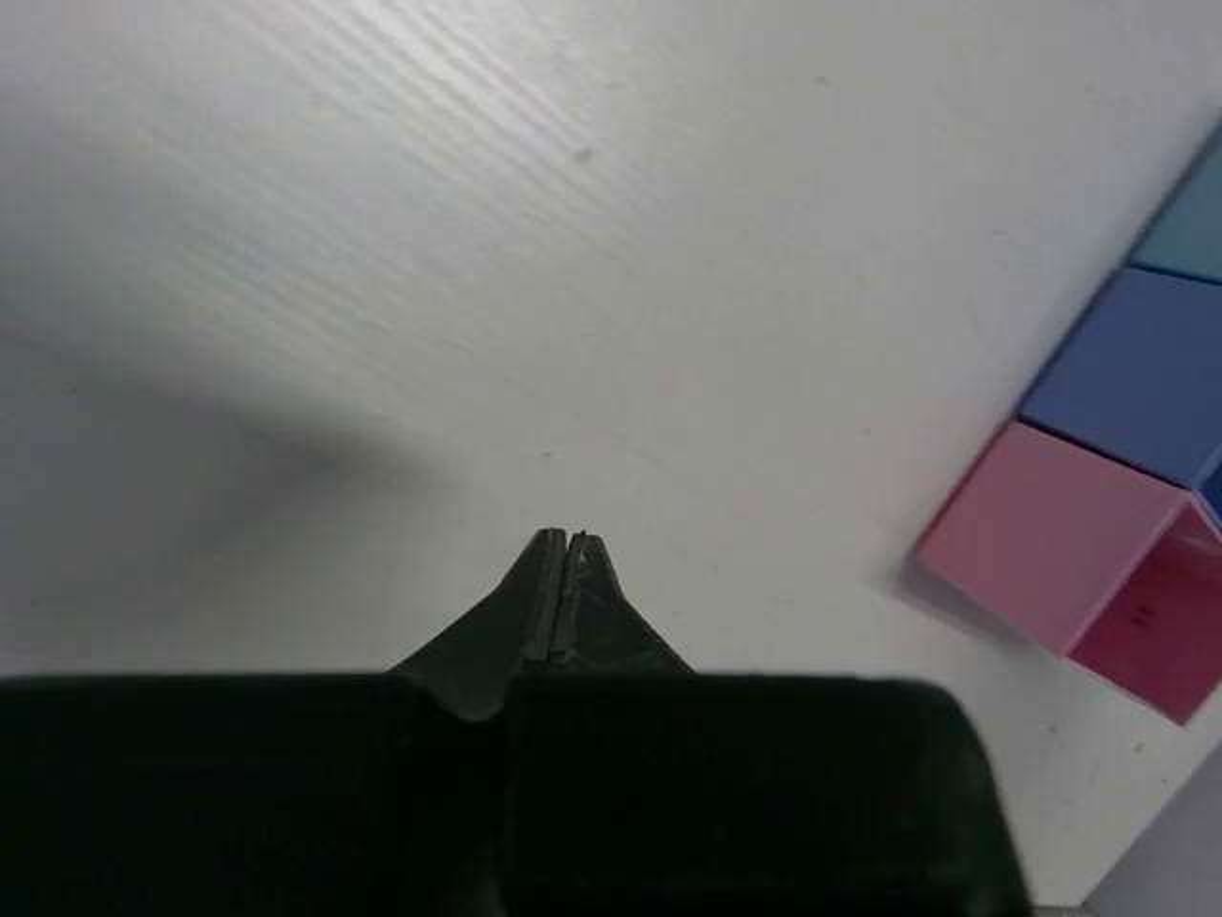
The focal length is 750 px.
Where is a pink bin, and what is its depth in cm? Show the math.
Location: (1075, 545)
Endpoints: (1049, 649), (1147, 476)
Span in pixels = sqrt((1147 - 1049)**2 + (649 - 476)**2) = 199 px
Physical span ~ 7.1 cm
Depth = focal length * physical span / span in pixels = 750 * 7.1 / 199 = 26.8 cm
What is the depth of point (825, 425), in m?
0.268
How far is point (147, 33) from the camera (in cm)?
13.9
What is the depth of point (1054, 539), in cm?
28.3
